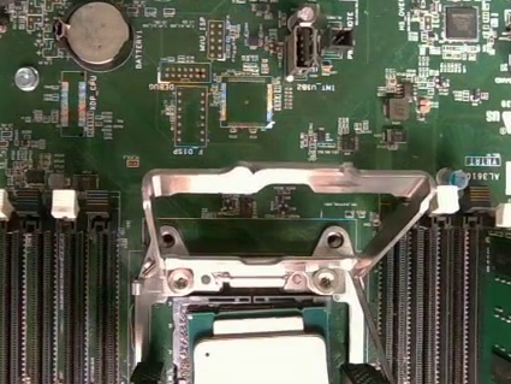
Q: Would you mind estimating how wide the chip at pixel (462, 19) is?
A: A gripper closing on the chip at pixel (462, 19) needs an opening of about 0.011 m.
